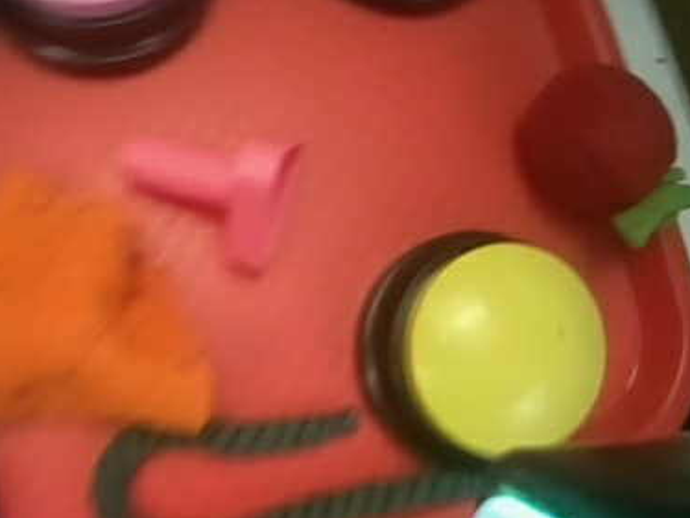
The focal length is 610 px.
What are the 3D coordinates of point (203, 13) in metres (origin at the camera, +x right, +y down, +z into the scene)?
(-0.054, -0.097, 0.241)

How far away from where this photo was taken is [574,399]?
21.0cm

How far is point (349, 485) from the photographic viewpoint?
0.22 metres

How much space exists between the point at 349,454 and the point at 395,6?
0.18 m

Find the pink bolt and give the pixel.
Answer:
(227, 187)

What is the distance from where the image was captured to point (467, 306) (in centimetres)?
20.6

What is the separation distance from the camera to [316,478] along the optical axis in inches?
8.53

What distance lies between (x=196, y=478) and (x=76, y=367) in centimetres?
6.5

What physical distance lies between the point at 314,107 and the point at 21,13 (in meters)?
0.11

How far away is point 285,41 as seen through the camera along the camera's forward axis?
247 mm

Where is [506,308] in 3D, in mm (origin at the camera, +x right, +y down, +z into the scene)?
(53, 16, 208)

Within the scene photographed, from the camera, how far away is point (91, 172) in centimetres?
21.8

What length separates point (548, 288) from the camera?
21.3 cm

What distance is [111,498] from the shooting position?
0.20 meters

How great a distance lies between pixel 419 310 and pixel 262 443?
0.239 ft
